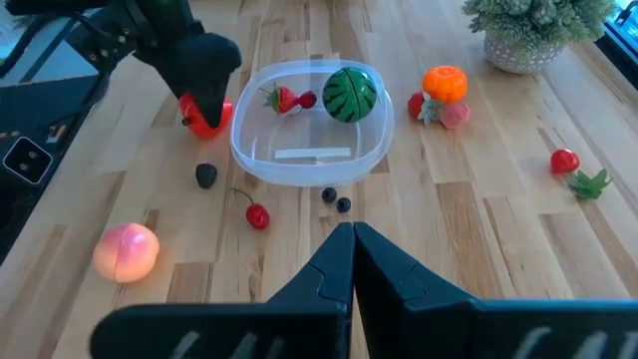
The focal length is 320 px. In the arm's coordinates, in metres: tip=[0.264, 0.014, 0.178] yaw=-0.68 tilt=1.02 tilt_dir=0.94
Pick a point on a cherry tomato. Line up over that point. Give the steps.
Cherry tomato: at (564, 159)
Going straight down, the gripper lands at: (358, 347)
Gap right in the picture: about 0.223 m
Gap up in the picture: about 0.169 m
Picture right, in the arm's axes = (cos(yaw), sin(yaw)) = (cos(-0.68), sin(-0.68)) = (0.778, -0.629)
Picture up, in the arm's axes = (-sin(yaw), cos(yaw)) = (0.629, 0.778)
Move = gap right * picture right + gap up * picture up = 0.223 * (0.778, -0.629) + 0.169 * (0.629, 0.778) = (0.280, -0.009) m
Target = tip + move = (0.264, 0.014) + (0.280, -0.009) = (0.544, 0.005) m
Length of the move = sqrt(0.280^2 + (-0.009)^2) = 0.280 m
Lined up before the move (within 0.02 m)? 0.280 >= 0.02, so no
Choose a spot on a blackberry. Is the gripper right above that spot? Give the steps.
Blackberry: at (207, 175)
Going straight down, the gripper lands at: (358, 347)
Gap right in the picture: about -0.156 m
Gap up in the picture: about 0.171 m
Picture right, in the arm's axes = (cos(yaw), sin(yaw)) = (cos(-0.68), sin(-0.68)) = (0.778, -0.629)
Picture up, in the arm's axes = (-sin(yaw), cos(yaw)) = (0.629, 0.778)
Move = gap right * picture right + gap up * picture up = -0.156 * (0.778, -0.629) + 0.171 * (0.629, 0.778) = (-0.014, 0.231) m
Target = tip + move = (0.264, 0.014) + (-0.014, 0.231) = (0.250, 0.245) m
Length of the move = sqrt((-0.014)^2 + 0.231^2) = 0.231 m
Lined up (within 0.02 m)? 0.231 >= 0.02, so no
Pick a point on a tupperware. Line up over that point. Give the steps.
Tupperware: at (310, 126)
Going straight down, the gripper lands at: (358, 347)
Gap right in the picture: about -0.045 m
Gap up in the picture: about 0.253 m
Picture right, in the arm's axes = (cos(yaw), sin(yaw)) = (cos(-0.68), sin(-0.68)) = (0.778, -0.629)
Picture up, in the arm's axes = (-sin(yaw), cos(yaw)) = (0.629, 0.778)
Move = gap right * picture right + gap up * picture up = -0.045 * (0.778, -0.629) + 0.253 * (0.629, 0.778) = (0.124, 0.225) m
Target = tip + move = (0.264, 0.014) + (0.124, 0.225) = (0.388, 0.239) m
Length of the move = sqrt(0.124^2 + 0.225^2) = 0.257 m
Lined up before the move (within 0.02 m)? 0.257 >= 0.02, so no
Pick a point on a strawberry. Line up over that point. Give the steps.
Strawberry: at (284, 98)
Going straight down, the gripper lands at: (358, 347)
Gap right in the picture: about -0.070 m
Gap up in the picture: about 0.256 m
Picture right, in the arm's axes = (cos(yaw), sin(yaw)) = (cos(-0.68), sin(-0.68)) = (0.778, -0.629)
Picture up, in the arm's axes = (-sin(yaw), cos(yaw)) = (0.629, 0.778)
Move = gap right * picture right + gap up * picture up = -0.070 * (0.778, -0.629) + 0.256 * (0.629, 0.778) = (0.107, 0.243) m
Target = tip + move = (0.264, 0.014) + (0.107, 0.243) = (0.371, 0.257) m
Length of the move = sqrt(0.107^2 + 0.243^2) = 0.266 m
Lined up before the move (within 0.02 m)? 0.266 >= 0.02, so no
